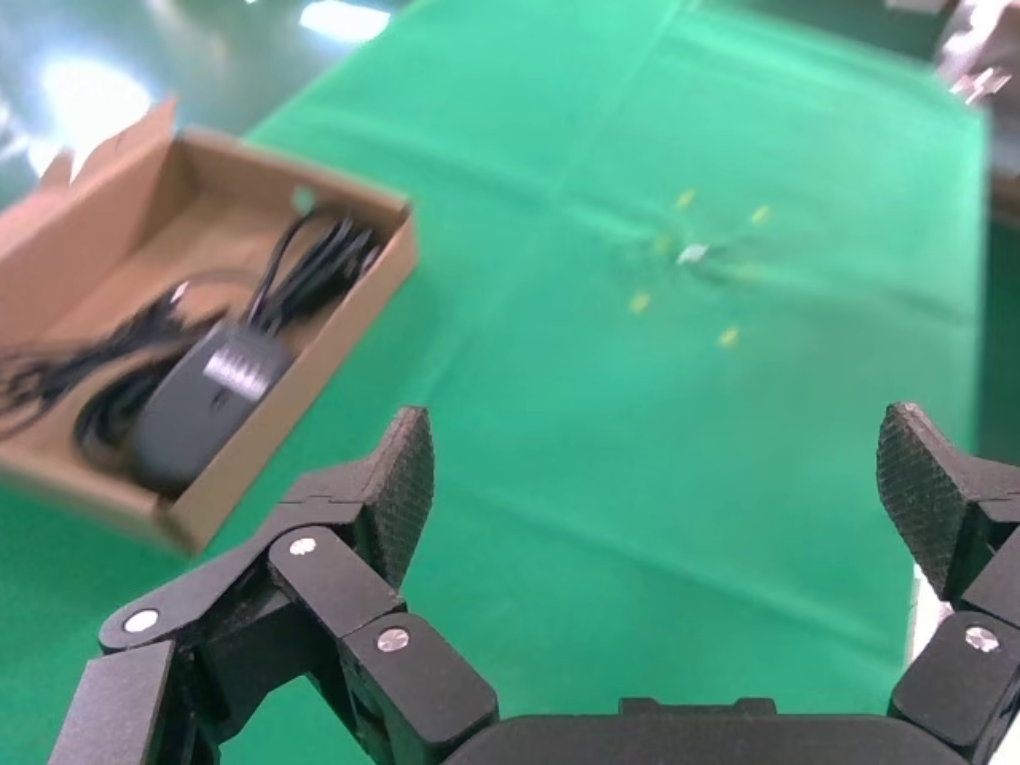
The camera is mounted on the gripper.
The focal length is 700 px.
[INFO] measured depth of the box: 386 mm
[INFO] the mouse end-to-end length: 95 mm
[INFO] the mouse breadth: 45 mm
